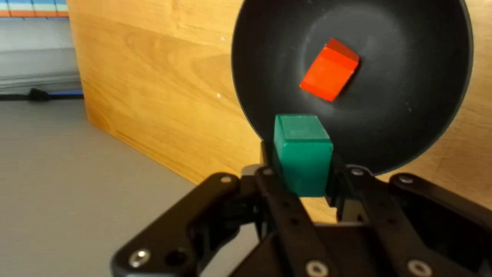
Q: The location of the green block near x=307, y=166: how do I move the orange block near x=329, y=73 there, using the camera's left/right, up/down and forward/back? I need it in mm.
A: 40 mm left; 69 mm down; 102 mm back
Q: With an aperture of 30 mm, is the gripper wide enough for the orange block near x=329, y=73?
A: no
